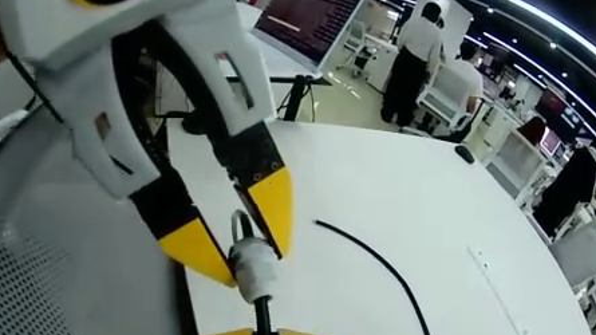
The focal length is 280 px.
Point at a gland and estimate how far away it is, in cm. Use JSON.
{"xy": [249, 264], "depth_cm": 12.2}
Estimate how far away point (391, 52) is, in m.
3.625
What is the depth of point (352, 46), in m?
4.203
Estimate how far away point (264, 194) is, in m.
0.121
